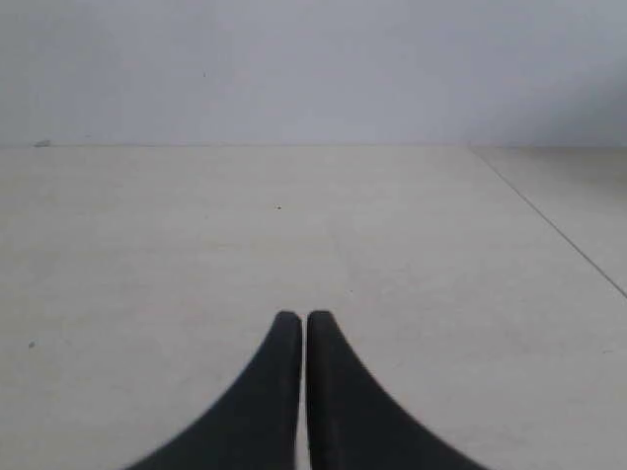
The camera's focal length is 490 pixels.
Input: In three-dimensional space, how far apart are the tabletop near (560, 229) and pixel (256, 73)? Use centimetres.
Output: 40.6 cm.
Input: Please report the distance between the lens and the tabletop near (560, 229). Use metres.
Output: 0.541 m.
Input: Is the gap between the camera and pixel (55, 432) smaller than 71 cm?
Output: Yes.
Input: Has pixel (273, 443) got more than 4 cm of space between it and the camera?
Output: Yes.
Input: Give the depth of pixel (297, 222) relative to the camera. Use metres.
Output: 0.518 m.
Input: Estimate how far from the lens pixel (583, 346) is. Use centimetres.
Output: 39.0 cm.
